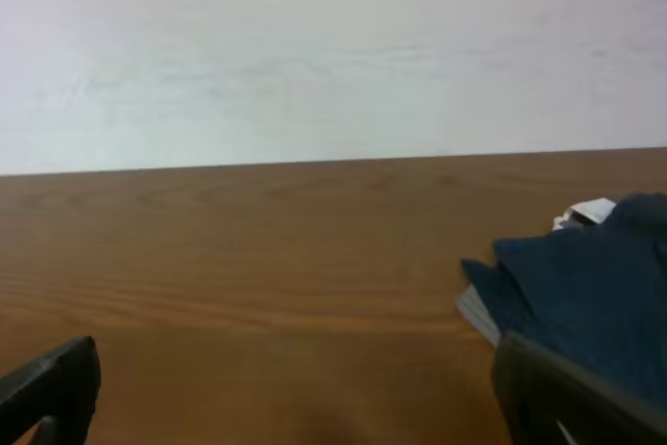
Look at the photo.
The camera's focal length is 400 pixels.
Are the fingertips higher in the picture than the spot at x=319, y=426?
Yes.

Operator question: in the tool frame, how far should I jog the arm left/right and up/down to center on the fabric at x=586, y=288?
In the gripper's own frame, pointing the fingers straight at the fabric at x=586, y=288 calls for a shift of 213 millimeters right and 95 millimeters down.

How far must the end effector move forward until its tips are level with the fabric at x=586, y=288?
The axial distance from the jaws to the fabric at x=586, y=288 is 174 millimeters.

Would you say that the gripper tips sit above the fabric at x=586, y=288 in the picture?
No.

